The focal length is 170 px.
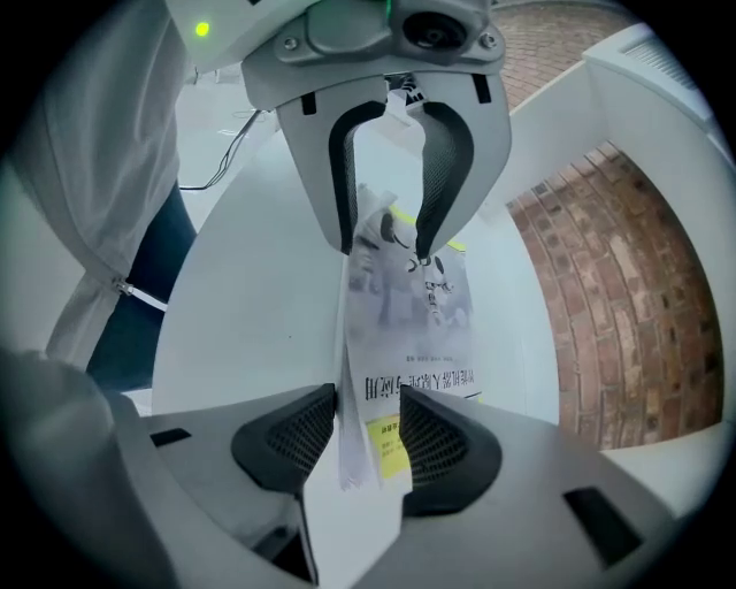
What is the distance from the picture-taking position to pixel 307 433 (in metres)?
0.07

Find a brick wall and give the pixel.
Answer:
(621, 299)

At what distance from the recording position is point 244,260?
11.6cm

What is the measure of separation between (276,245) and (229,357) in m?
0.09

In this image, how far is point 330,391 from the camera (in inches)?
3.87

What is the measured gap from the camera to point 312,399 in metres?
0.08

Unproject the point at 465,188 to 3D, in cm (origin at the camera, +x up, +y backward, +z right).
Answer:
(5.4, -7.0, 4.8)

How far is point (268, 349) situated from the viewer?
10.7 centimetres

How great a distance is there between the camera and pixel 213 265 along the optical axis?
10.3cm

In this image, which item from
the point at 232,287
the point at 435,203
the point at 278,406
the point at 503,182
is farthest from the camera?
the point at 503,182

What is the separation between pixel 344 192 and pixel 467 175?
5.8 cm

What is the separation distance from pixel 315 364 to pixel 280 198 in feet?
0.51

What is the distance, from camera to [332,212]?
0.252 ft

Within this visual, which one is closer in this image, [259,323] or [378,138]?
[259,323]

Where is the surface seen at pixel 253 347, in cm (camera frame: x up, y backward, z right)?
(-3.2, -10.2, -7.6)

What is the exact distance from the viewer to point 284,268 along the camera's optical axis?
0.13 metres

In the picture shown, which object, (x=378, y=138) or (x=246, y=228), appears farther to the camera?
(x=378, y=138)

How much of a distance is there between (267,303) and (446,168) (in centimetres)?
14.1
